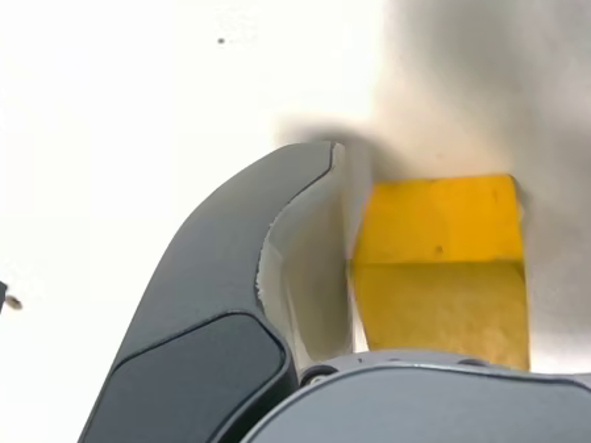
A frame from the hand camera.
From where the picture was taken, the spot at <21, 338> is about 25 centimeters away.
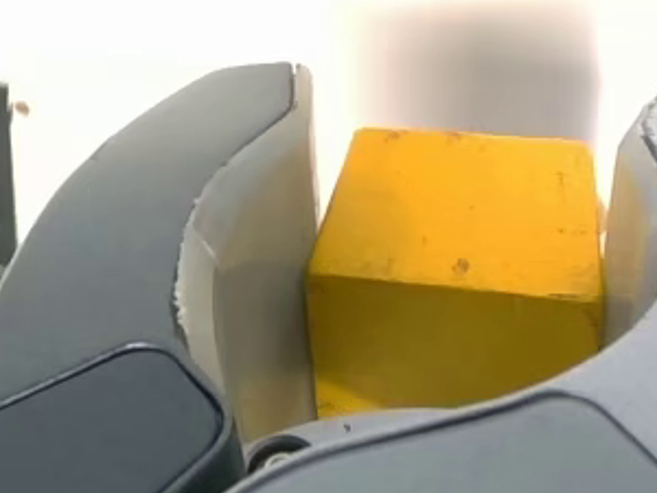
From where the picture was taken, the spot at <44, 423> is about 7 centimeters away.
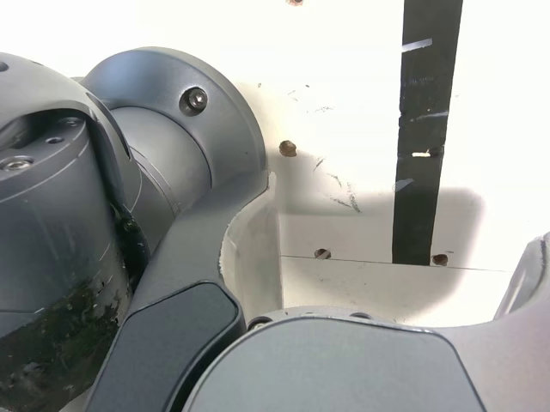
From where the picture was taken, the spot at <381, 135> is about 16 centimeters away.
